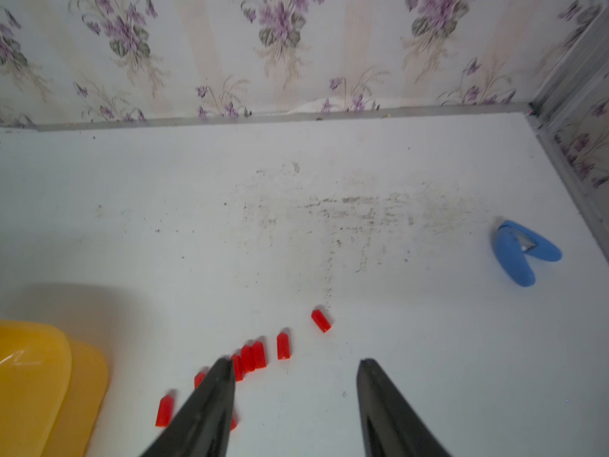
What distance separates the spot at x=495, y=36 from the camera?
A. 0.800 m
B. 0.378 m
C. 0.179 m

B. 0.378 m

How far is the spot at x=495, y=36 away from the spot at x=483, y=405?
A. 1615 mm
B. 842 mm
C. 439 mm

C. 439 mm

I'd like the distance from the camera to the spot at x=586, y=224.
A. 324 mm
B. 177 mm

A. 324 mm

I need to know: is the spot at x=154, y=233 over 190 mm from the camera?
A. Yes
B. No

A. Yes

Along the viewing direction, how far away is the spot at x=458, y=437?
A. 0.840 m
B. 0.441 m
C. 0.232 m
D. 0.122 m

C. 0.232 m

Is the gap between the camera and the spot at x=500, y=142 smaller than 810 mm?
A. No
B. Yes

B. Yes

